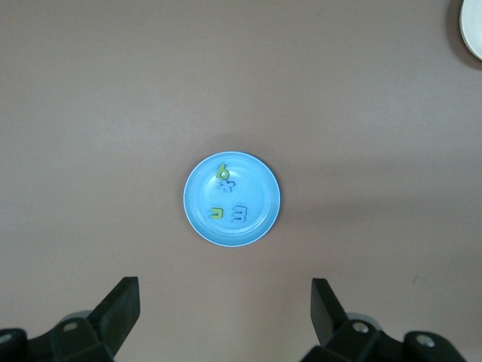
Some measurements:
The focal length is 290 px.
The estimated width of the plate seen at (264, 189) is 20.1 cm.
